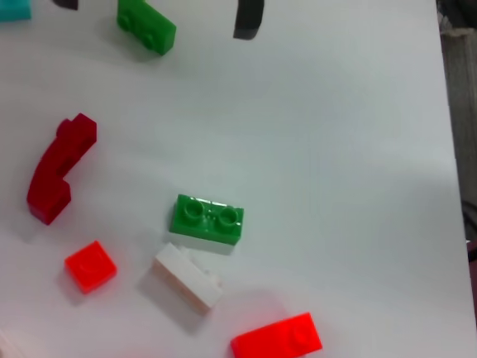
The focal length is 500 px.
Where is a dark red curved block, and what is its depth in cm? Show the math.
Position in the image: (59, 169)
Endpoints: (38, 218), (83, 114)
Size in the image = √((83 - 38)² + (218 - 114)²) = 113 px
Real size ≈ 5.0 cm
Distance from the camera = focal length × real size / size in the image = 500 × 5.0 / 113 = 22.1 cm
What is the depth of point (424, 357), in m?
0.233
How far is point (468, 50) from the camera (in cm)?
145.9
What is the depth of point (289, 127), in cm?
26.7
